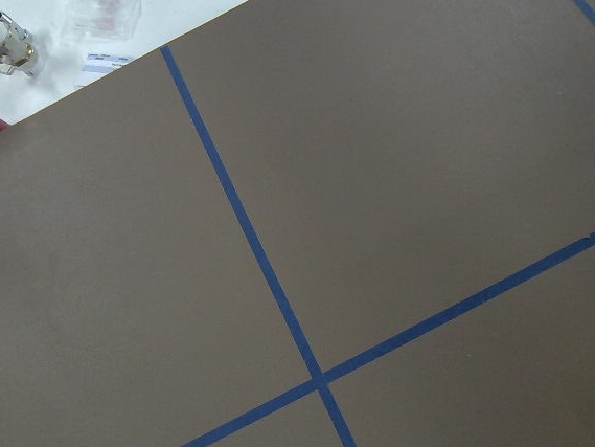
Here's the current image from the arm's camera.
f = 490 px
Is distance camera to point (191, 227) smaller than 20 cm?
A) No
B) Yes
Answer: A
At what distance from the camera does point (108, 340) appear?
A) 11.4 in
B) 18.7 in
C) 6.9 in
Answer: B
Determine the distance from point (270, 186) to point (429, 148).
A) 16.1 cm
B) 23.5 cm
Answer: A
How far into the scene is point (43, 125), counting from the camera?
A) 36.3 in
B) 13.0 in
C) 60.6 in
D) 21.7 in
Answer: D
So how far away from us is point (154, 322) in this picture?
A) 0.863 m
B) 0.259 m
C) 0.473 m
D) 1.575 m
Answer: C
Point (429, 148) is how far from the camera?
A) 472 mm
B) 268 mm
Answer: A
